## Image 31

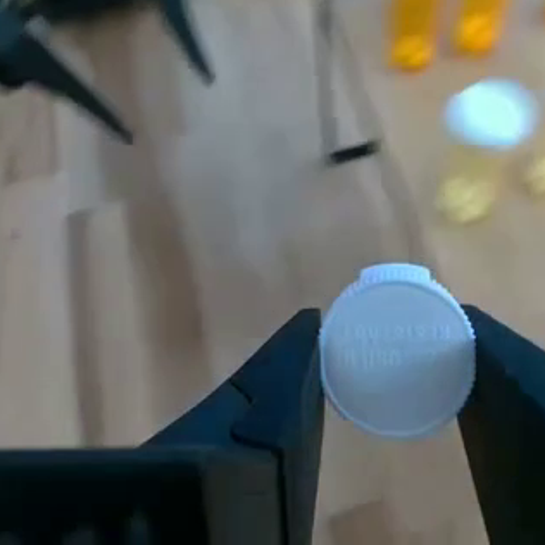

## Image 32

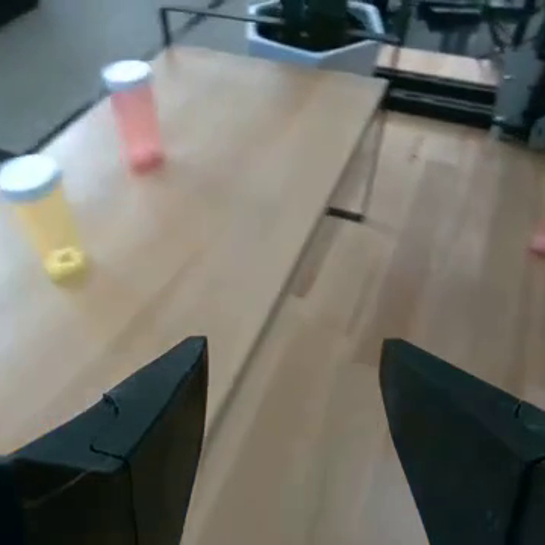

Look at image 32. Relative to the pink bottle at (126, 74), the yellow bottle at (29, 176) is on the left in the image.
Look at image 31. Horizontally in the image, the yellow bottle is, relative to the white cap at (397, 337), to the right.
